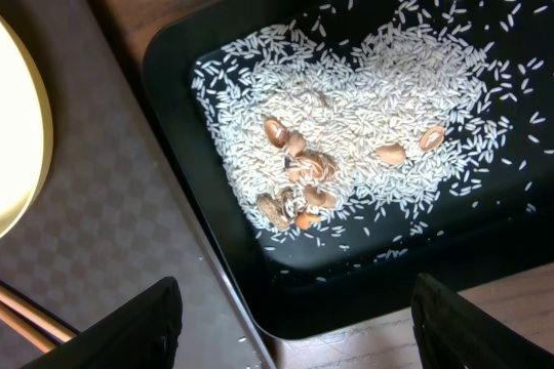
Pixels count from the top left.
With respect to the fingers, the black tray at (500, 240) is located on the right.
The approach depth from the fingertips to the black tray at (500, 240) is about 10.4 centimeters.
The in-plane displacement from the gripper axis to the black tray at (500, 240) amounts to 13.2 centimeters to the right and 4.9 centimeters down.
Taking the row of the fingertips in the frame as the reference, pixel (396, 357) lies below it.
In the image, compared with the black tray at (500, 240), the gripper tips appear lower.
